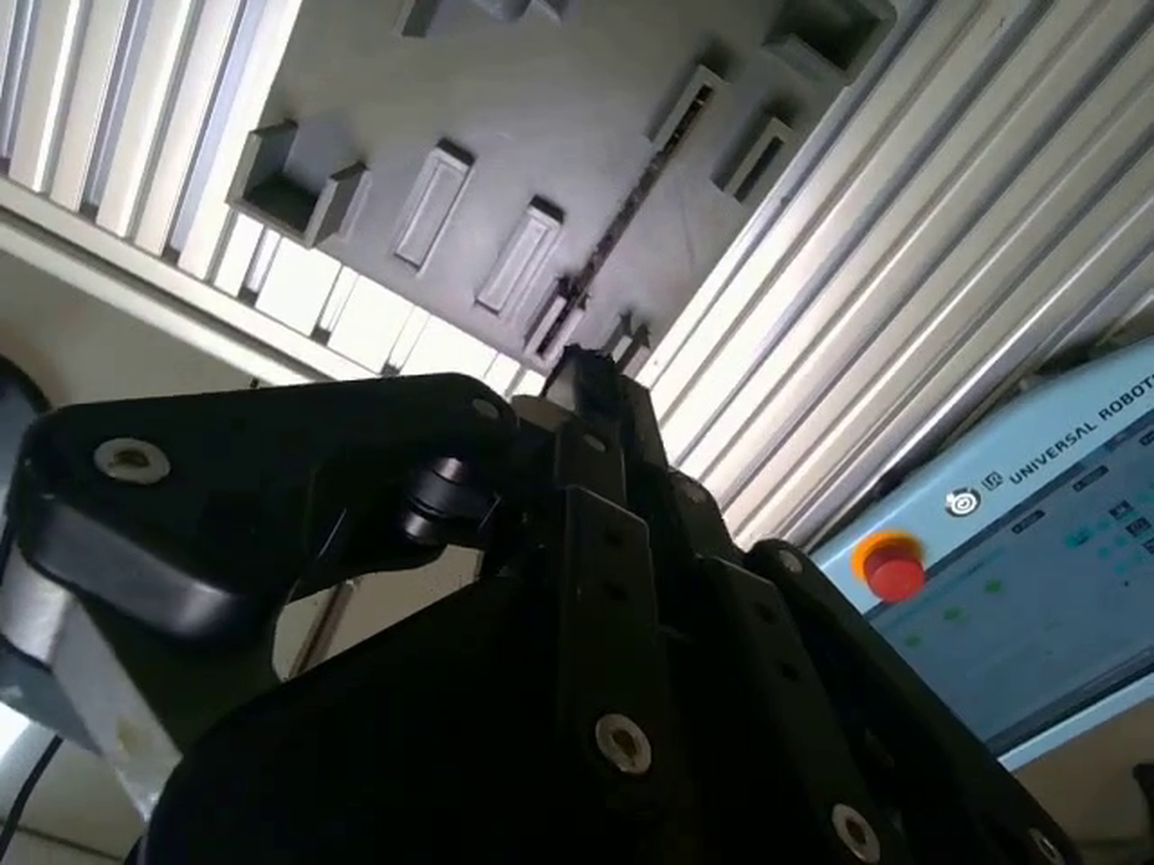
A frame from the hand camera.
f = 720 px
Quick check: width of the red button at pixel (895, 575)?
Around 29 millimetres, I'd say.
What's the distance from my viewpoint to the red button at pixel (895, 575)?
The camera is 368 millimetres from the red button at pixel (895, 575).
